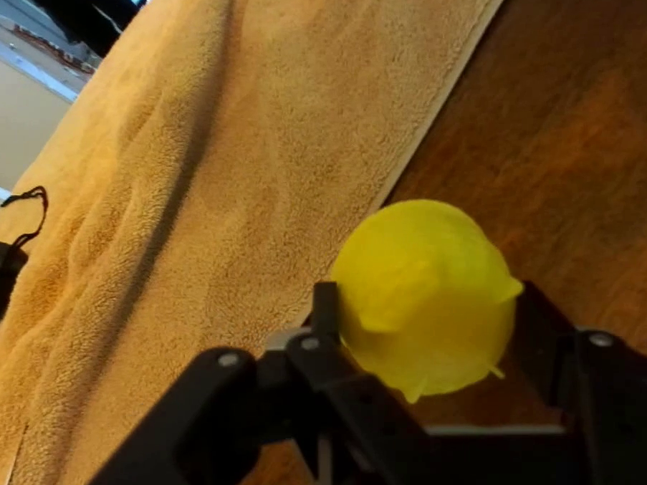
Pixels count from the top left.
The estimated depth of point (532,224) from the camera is 20.2 cm.
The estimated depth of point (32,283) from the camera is 42.1 cm.
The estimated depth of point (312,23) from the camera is 34.0 cm.
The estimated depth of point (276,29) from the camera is 36.0 cm.
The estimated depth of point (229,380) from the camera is 10.8 cm.
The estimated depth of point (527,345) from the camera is 14.7 cm.
